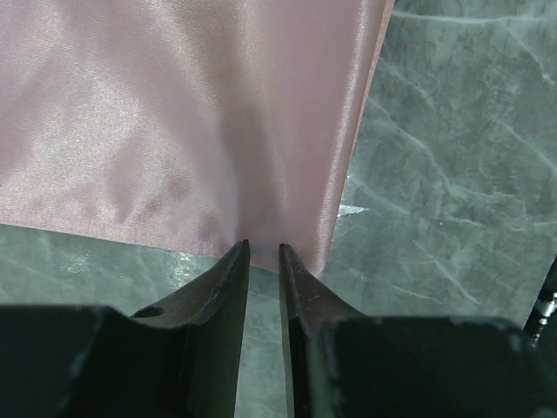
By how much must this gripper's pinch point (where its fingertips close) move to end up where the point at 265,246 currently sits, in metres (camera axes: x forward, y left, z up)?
(0.006, 0.000, 0.002)

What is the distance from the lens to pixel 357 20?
13.0 centimetres

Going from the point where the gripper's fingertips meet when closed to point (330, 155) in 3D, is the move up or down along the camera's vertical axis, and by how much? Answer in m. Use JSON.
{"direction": "up", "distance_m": 0.041}

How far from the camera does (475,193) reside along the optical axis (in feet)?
0.508

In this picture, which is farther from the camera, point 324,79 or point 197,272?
point 197,272

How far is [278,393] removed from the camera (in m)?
0.182

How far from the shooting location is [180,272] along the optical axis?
0.517 feet

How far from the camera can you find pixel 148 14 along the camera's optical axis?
0.413ft

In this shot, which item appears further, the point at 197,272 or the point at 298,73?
the point at 197,272

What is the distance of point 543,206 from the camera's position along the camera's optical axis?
0.159m

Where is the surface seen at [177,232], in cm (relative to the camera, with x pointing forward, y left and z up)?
(15.0, 4.4, -1.0)

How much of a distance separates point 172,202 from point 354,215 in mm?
80

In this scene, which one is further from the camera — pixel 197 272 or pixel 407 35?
pixel 197 272

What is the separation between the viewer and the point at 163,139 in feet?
0.458

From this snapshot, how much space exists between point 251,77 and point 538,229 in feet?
0.497

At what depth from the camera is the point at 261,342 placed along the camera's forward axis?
172 mm

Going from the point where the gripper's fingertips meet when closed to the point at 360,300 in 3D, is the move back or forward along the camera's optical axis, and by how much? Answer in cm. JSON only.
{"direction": "forward", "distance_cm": 1.8}

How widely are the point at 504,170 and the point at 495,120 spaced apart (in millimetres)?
23

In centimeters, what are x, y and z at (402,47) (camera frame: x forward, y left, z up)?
(13.5, -5.0, 6.5)

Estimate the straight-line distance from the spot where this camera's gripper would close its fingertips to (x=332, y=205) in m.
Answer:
0.036

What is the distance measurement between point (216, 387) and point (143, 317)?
37 millimetres

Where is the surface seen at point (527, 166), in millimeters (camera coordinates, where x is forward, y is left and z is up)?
(152, -113, 20)

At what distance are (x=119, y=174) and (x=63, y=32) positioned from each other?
0.056 m

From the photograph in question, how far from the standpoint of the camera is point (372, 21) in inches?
5.13

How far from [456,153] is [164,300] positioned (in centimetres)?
13.3
